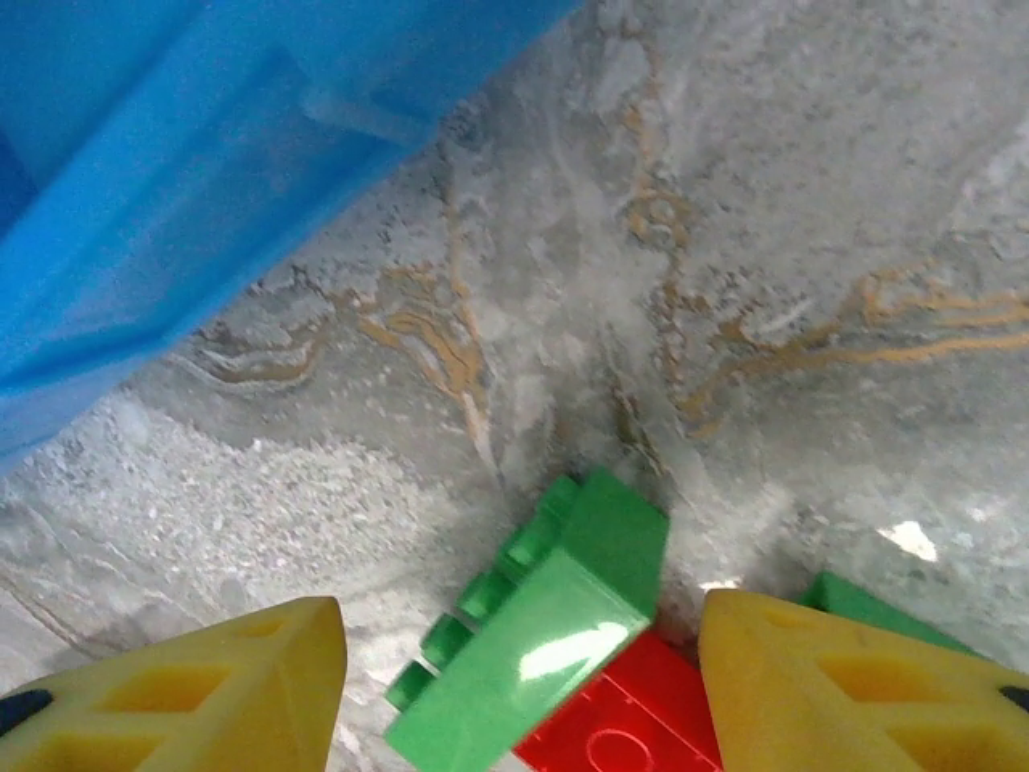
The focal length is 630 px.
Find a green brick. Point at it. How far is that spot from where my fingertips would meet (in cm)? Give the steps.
Where the fingertips would meet: pixel (523, 624), depth ≈ 9.3 cm
Green brick: pixel (566, 595), depth ≈ 10.1 cm
Forward = object depth - fingertip depth = 10.1 - 9.3 = 0.8 cm
Right of the fingertips ≈ 0.7 cm
Down from the fingertips ≈ -0.2 cm
Distance = √(forward² + right² + down²) = √(0.8² + 0.7² + (-0.2)²) = 1.1 cm
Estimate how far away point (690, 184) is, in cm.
10.7
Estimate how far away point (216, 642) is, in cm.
7.5
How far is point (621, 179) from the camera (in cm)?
11.0
